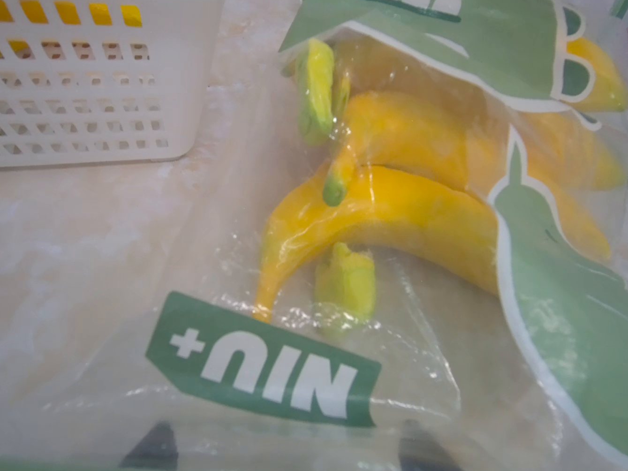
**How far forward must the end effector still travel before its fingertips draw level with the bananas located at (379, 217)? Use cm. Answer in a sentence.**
The fingertips would draw level with the bananas located at (379, 217) after a forward move of 7.4 cm.

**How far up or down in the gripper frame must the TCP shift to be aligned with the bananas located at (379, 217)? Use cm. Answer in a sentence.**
The up/down move of the end effector in its own frame that lines it up with the bananas located at (379, 217) is 4.0 cm up.

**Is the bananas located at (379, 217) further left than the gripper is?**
No.

